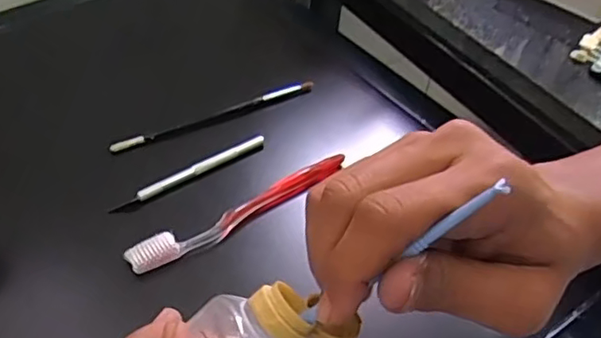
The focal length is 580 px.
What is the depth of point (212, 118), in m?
0.507
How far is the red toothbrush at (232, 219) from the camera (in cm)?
43.9
